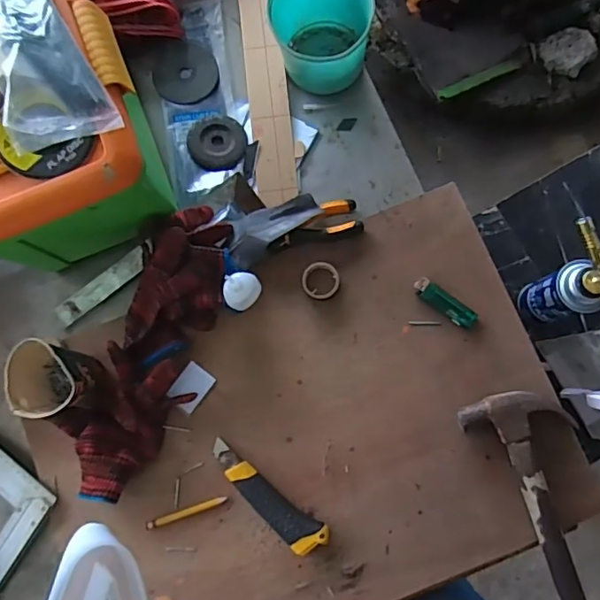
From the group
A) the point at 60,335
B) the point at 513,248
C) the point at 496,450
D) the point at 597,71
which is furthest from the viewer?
the point at 597,71

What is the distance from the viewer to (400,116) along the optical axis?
140.8cm

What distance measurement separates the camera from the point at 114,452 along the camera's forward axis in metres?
0.616

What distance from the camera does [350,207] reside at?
0.659 metres

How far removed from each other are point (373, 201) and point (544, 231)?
0.338 meters

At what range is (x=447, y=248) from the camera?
635 mm

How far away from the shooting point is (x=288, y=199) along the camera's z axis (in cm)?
67.6

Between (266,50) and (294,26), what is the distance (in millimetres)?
47

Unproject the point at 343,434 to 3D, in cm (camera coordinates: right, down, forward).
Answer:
(5.2, 15.7, 61.4)

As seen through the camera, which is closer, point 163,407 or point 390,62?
point 163,407

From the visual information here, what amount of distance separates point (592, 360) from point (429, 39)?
1.041 metres

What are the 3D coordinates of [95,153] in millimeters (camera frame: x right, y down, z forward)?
(-197, -141, 516)

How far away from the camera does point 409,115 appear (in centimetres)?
139.2

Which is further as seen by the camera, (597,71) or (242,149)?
(597,71)

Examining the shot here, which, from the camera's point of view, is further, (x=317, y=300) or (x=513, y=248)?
(x=513, y=248)

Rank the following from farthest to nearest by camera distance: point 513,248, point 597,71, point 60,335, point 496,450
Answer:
1. point 597,71
2. point 513,248
3. point 60,335
4. point 496,450

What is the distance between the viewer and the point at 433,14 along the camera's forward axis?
1.331 meters

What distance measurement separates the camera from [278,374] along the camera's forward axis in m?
0.629

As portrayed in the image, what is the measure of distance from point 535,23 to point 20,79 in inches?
51.62

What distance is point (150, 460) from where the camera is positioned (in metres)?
0.618

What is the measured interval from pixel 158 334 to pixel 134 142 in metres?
0.220

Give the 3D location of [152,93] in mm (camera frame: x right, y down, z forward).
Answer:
(-197, -278, 714)

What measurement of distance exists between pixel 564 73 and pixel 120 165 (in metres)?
1.230
